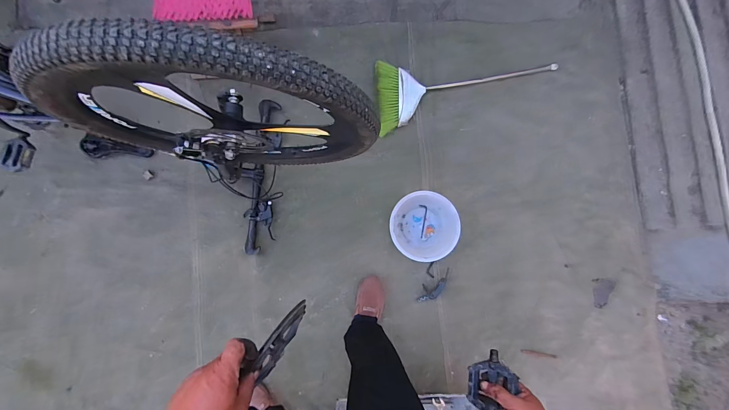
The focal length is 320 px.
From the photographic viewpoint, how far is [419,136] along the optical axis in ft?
4.102

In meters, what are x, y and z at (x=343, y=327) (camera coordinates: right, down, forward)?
(-0.076, 0.442, 1.139)

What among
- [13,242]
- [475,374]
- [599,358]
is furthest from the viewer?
[599,358]

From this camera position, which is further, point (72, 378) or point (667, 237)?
point (667, 237)

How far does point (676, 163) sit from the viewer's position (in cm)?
127.4

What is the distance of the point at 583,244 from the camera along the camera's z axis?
127.1cm

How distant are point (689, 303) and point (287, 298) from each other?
1.590m

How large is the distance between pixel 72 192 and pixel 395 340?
1.277 meters

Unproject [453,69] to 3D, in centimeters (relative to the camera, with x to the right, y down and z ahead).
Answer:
(37.2, -56.8, 131.8)

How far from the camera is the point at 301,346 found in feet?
3.818

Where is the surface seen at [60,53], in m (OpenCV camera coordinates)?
(-0.315, -0.157, 0.326)

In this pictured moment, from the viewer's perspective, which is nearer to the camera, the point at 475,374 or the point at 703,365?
the point at 475,374

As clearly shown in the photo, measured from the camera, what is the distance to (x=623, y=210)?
4.226 feet

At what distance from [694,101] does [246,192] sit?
5.775 ft

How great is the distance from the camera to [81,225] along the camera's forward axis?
3.698 ft

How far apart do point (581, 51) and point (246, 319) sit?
1.755 meters

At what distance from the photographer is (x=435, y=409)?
1069 mm

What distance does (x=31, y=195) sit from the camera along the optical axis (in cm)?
109.5

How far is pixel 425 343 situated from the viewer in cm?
118.8

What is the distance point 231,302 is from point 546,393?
4.169ft

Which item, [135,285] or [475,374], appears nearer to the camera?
[475,374]

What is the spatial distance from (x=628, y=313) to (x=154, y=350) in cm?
178.8

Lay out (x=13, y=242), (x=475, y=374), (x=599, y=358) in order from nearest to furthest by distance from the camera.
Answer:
(x=475, y=374) < (x=13, y=242) < (x=599, y=358)
